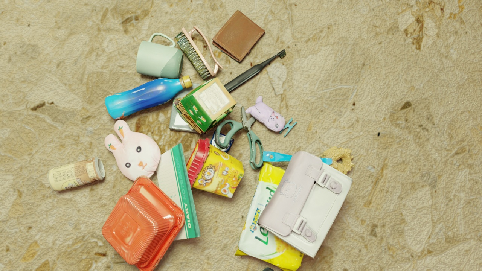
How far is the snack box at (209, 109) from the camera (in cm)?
84.1
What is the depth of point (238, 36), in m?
0.941
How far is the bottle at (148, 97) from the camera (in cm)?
87.3
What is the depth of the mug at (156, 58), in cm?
89.5
